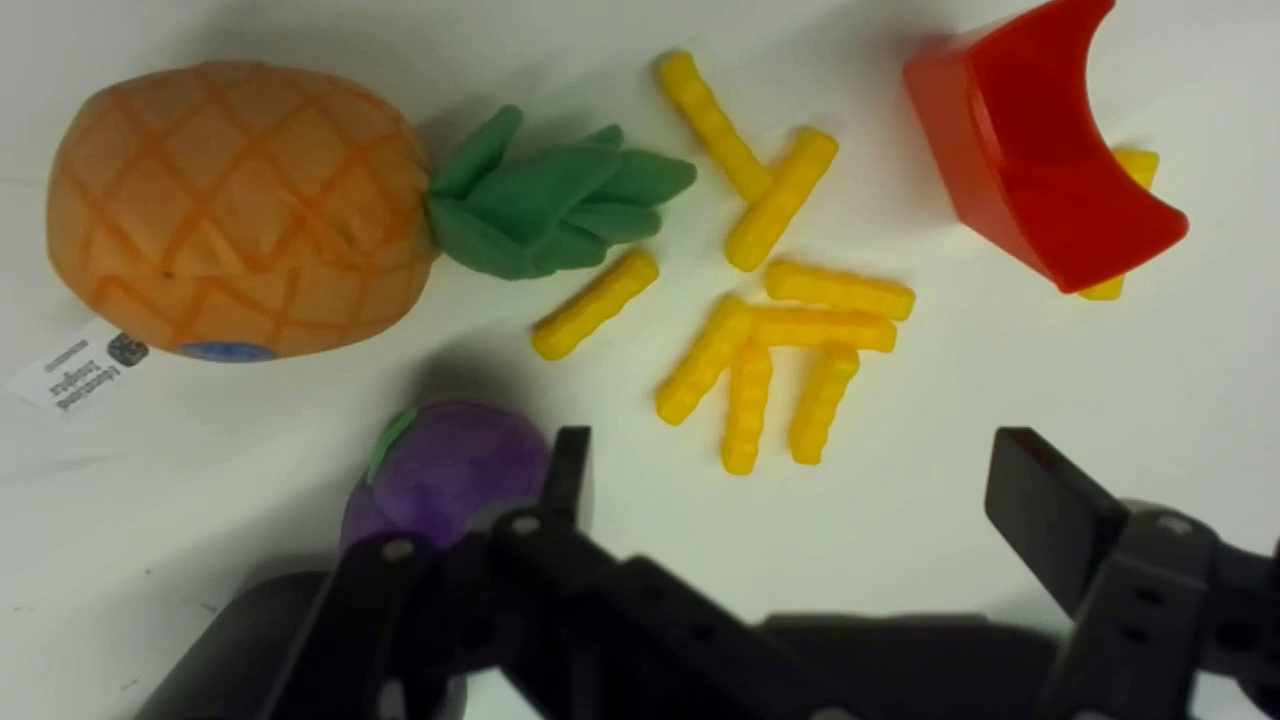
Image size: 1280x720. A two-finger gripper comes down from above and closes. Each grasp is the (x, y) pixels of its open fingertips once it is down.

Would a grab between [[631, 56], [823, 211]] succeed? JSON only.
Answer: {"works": true}

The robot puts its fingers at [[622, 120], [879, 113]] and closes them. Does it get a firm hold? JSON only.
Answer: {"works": false, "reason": "slips"}

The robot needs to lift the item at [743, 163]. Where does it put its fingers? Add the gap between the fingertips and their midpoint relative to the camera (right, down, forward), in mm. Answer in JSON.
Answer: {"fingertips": [[630, 54], [811, 229]], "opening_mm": 85, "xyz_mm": [28, -73, 249]}

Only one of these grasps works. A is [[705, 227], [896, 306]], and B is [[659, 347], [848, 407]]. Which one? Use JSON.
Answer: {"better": "B", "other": "slips"}

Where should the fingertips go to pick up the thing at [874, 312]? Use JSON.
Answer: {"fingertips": [[685, 315], [854, 407]]}

